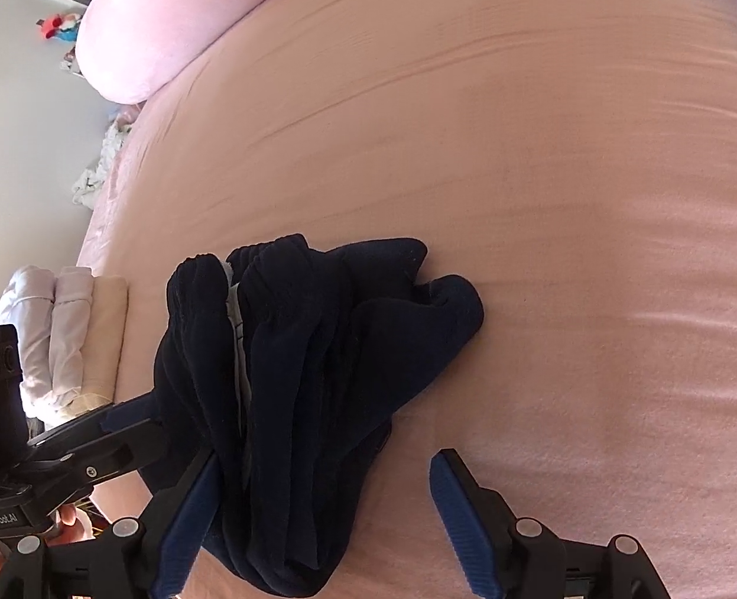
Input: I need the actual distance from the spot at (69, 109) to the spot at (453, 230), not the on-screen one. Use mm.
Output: Looks like 2654 millimeters.
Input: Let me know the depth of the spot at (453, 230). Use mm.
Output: It's 151 millimeters away.
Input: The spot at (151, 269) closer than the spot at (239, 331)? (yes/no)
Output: No
